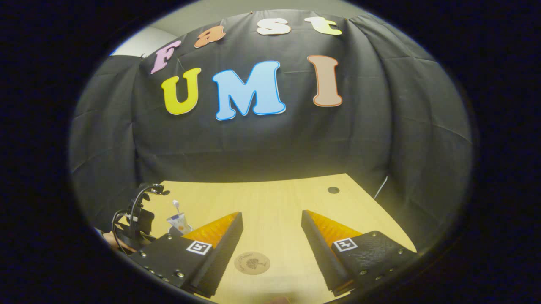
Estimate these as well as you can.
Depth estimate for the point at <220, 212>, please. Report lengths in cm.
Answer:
47.1 centimetres
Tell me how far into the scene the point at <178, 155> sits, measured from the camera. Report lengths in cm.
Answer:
72.9 centimetres
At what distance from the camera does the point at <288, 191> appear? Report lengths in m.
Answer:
0.592 metres
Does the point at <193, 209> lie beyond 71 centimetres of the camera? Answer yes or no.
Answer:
no
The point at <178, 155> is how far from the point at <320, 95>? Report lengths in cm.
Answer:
90.0 centimetres
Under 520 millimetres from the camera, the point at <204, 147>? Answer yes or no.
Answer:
no
